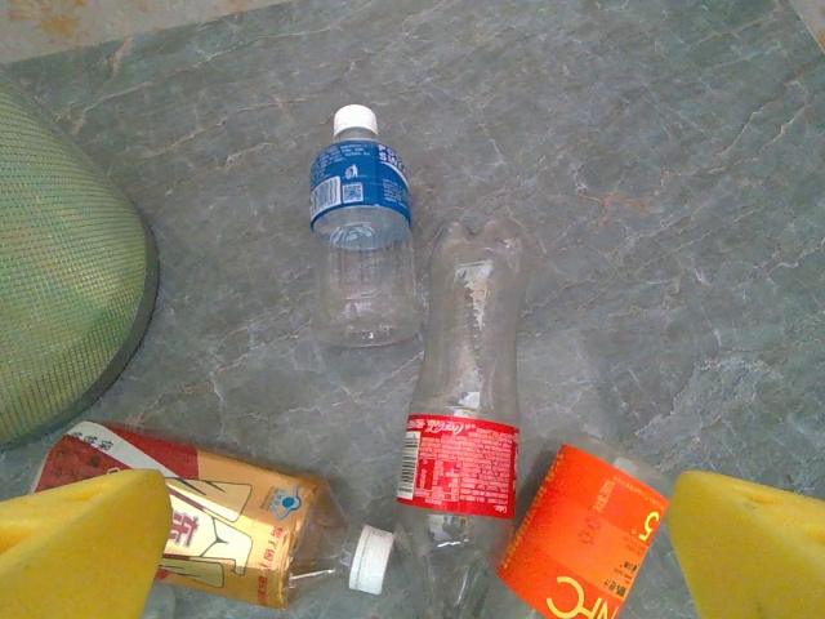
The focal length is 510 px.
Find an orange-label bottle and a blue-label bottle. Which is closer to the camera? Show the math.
Orange-label bottle: pixel (580, 543), depth ≈ 23.4 cm
Blue-label bottle: pixel (361, 239), depth ≈ 29.1 cm
Comparison: 23.4 < 29.1
Closer to the camera: orange-label bottle
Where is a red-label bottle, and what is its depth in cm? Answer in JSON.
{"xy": [462, 387], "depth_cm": 26.0}
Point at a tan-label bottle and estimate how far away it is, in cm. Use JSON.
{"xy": [219, 503], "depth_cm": 24.4}
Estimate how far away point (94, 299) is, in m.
0.290
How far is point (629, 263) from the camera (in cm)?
34.2
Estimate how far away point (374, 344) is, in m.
0.331
